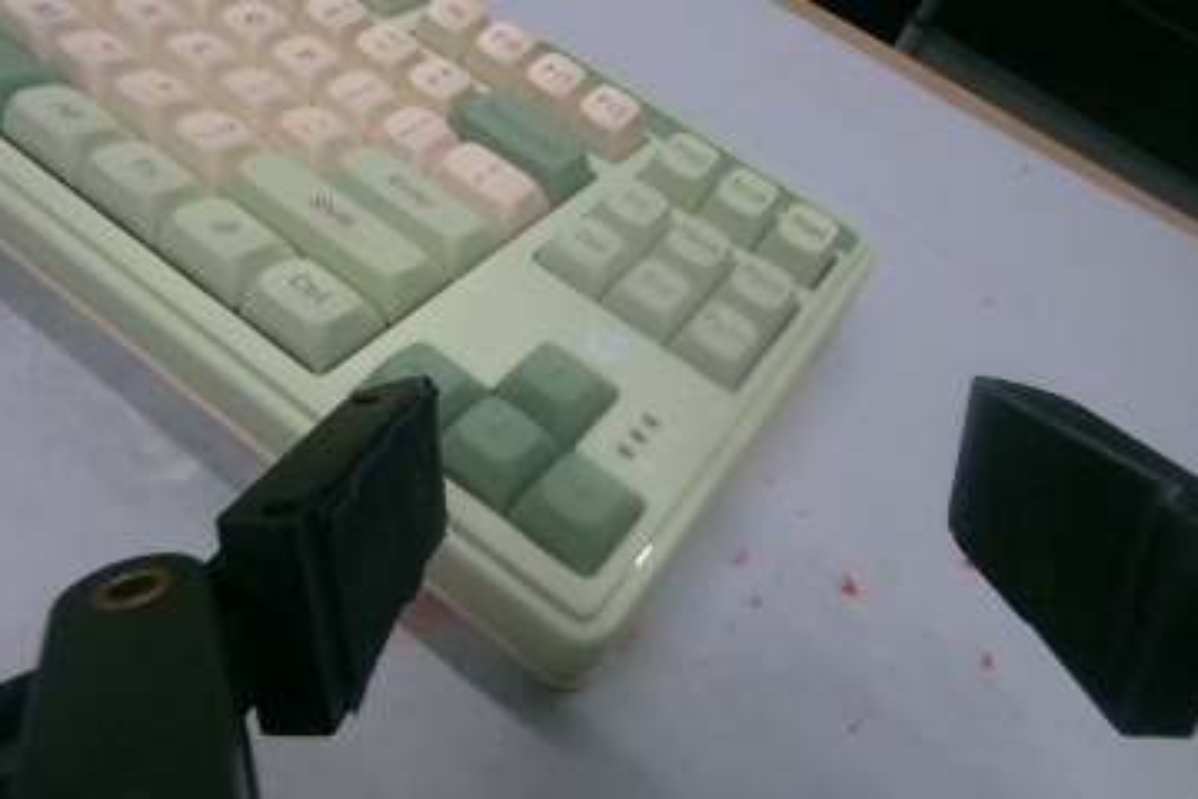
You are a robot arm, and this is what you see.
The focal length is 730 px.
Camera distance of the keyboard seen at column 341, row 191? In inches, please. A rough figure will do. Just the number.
7
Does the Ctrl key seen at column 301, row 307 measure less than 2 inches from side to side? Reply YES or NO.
YES
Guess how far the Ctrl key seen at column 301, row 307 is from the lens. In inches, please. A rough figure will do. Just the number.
5
